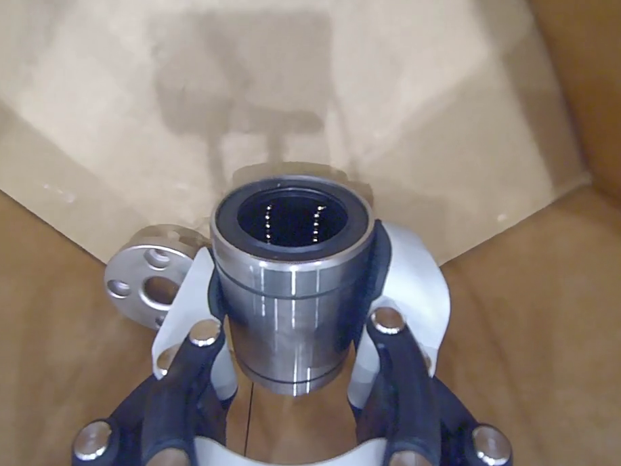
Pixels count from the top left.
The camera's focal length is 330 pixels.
Q: From the camera's view, can you rule out the steel cylinder at pixel column 290, row 285 being to the right of the round metal flange?
[A] no
[B] yes
A: A
Q: If I drag the steel cylinder at pixel column 290, row 285 straight toward the round metal flange, which way does it move in the image, left or right?
[A] left
[B] right
A: A
Q: If the two objects were actually the same size, which would look smaller in the image, the steel cylinder at pixel column 290, row 285 or the round metal flange?
[A] the steel cylinder
[B] the round metal flange
A: B
Q: Towing the steel cylinder at pixel column 290, row 285 and the round metal flange away from the lens together, is the round metal flange the trailing one?
[A] no
[B] yes
A: A
